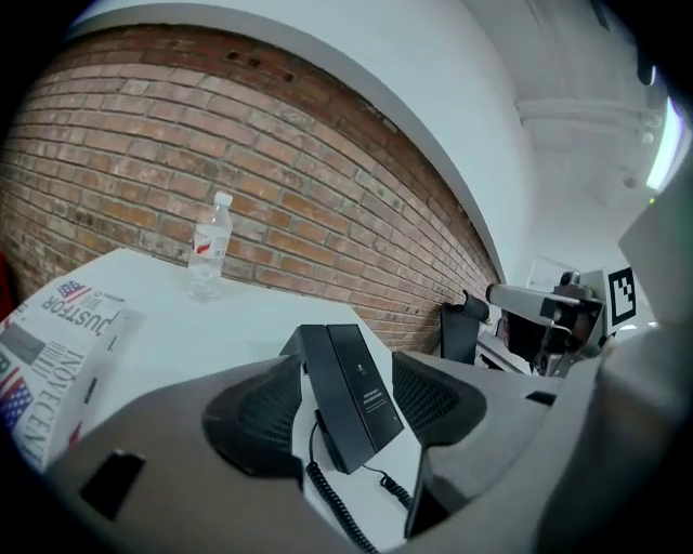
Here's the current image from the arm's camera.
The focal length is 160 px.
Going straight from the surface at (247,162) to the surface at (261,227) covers 18.4 cm.
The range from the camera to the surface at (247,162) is 34.4 cm.
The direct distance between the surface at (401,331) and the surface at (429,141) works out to 95.0 cm.
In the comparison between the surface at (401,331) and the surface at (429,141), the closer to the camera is the surface at (429,141).
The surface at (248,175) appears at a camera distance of 35.9 cm.
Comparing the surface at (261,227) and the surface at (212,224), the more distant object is the surface at (261,227).
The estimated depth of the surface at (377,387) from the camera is 21.6 cm.
